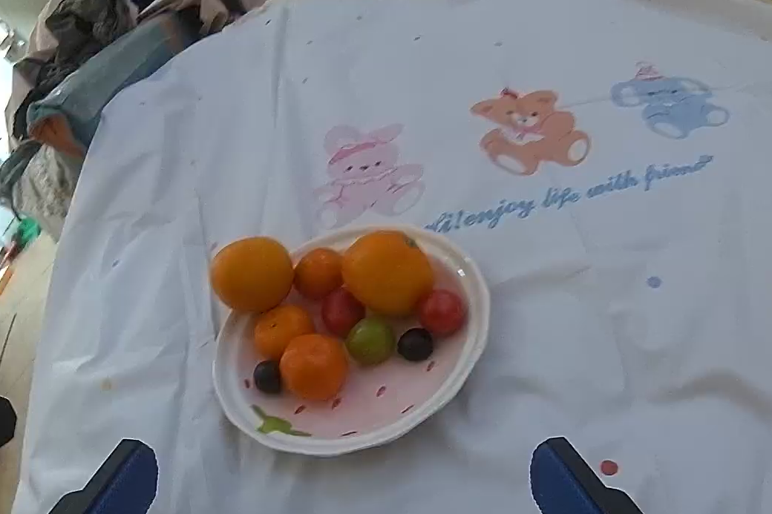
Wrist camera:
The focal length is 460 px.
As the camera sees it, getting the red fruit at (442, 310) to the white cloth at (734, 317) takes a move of 19 centimetres right, 0 centimetres down and 7 centimetres back.
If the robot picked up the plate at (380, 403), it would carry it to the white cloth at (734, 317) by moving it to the right in the frame.
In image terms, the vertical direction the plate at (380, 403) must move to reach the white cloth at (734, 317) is up.
